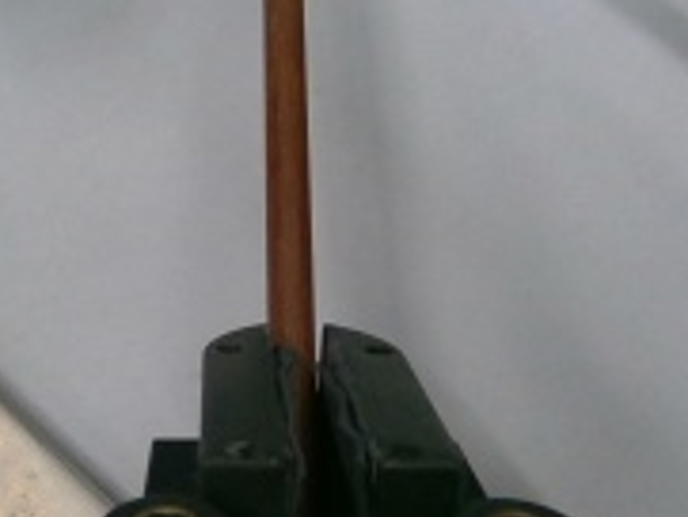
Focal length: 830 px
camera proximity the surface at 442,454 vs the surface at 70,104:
surface at 442,454
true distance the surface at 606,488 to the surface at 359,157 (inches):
3.0
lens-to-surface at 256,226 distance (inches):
6.4
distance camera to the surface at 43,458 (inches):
5.1
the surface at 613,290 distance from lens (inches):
6.0
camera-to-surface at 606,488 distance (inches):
5.3
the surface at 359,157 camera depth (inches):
6.7
